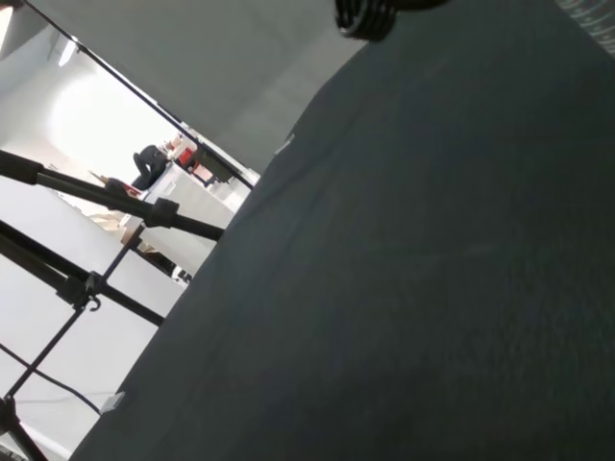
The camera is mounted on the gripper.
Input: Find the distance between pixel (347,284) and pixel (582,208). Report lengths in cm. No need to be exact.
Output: 15 cm
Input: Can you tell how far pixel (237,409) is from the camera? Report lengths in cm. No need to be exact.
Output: 34 cm
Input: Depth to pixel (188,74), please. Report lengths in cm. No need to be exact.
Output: 224 cm
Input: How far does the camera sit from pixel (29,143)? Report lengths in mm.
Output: 7981 mm
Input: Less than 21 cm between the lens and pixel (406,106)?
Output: no
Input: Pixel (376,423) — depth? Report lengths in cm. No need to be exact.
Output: 22 cm
